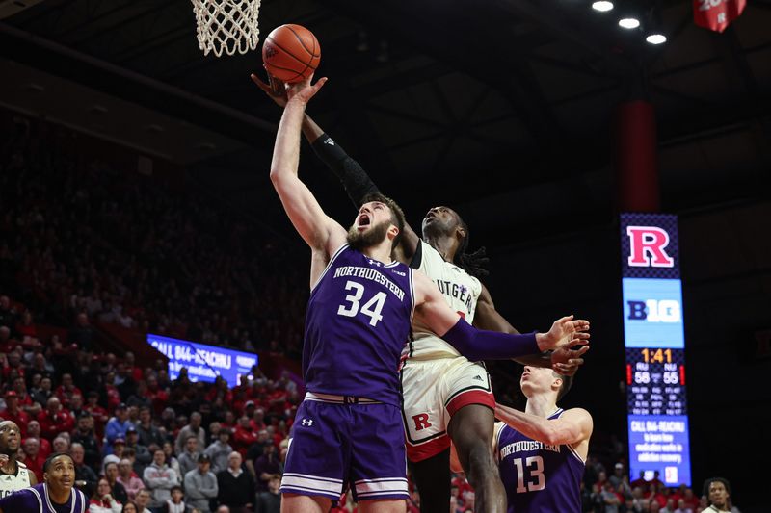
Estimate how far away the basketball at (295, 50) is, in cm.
505.1
